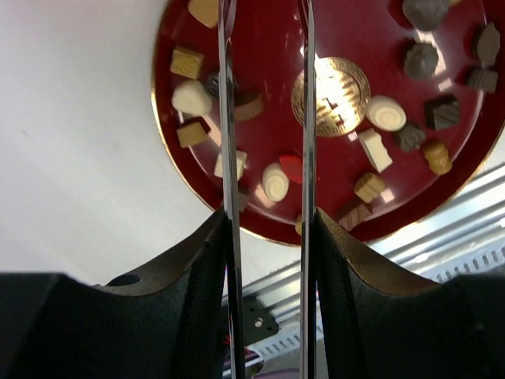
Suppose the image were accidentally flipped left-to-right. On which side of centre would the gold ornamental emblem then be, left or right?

left

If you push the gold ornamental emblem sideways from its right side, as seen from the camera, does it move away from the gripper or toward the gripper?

toward the gripper

